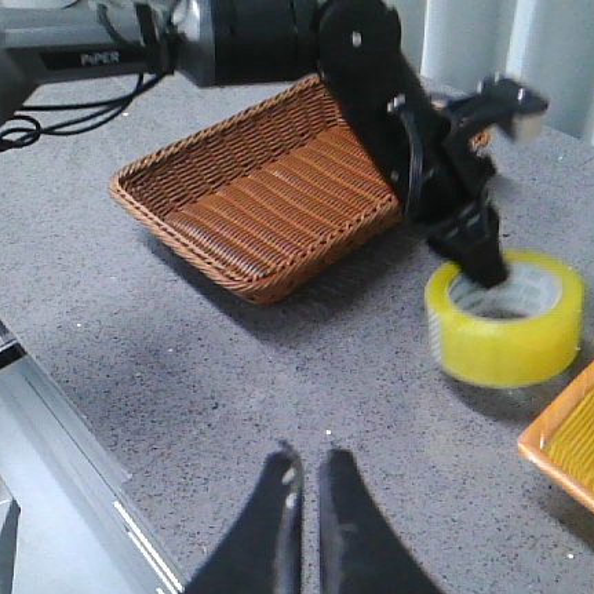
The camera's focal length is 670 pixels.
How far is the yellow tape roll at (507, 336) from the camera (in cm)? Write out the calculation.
Actual size ≈ 10.8 cm
Edge pixels: (429, 319), (580, 319)
Apparent size = 580 − 429 = 151 px
Depth = focal length × actual size ÷ apparent size = 670 × 10.8 ÷ 151 = 47.9 cm
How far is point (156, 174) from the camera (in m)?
0.70
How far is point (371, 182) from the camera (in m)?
0.74
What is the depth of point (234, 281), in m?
0.56
